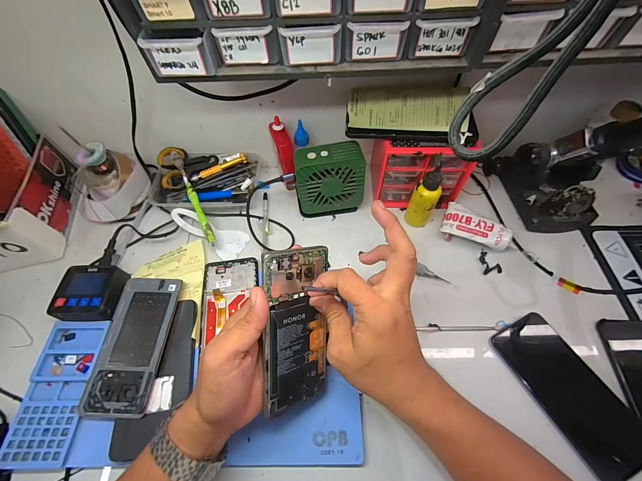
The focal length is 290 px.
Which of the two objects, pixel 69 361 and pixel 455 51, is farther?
pixel 69 361

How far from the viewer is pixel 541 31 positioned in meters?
0.244

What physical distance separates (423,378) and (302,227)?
280 mm

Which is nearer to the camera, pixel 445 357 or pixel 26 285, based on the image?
pixel 445 357

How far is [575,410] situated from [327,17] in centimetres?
46.1

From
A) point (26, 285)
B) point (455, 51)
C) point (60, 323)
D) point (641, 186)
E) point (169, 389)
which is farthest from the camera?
point (641, 186)

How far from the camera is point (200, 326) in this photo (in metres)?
0.357

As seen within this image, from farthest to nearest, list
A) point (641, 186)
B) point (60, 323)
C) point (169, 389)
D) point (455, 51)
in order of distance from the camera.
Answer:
1. point (641, 186)
2. point (60, 323)
3. point (169, 389)
4. point (455, 51)

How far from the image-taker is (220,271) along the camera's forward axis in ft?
1.340

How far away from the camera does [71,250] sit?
446 mm

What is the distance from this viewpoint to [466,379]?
0.343m

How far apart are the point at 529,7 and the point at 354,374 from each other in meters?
0.327

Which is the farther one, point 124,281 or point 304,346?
point 124,281

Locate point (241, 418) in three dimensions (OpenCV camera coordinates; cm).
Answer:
(-7.1, 16.0, 25.8)

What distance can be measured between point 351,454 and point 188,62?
0.405 m

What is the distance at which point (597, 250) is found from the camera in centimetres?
42.3

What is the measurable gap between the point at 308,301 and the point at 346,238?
182 mm

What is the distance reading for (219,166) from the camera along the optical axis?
0.478 m

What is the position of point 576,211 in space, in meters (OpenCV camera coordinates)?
(0.373, -0.042, 0.422)

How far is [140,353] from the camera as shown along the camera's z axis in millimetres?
342

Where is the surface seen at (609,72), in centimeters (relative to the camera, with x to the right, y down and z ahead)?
(41.8, -24.4, 41.8)

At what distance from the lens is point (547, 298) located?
39.0 cm

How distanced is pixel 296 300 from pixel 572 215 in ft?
1.416
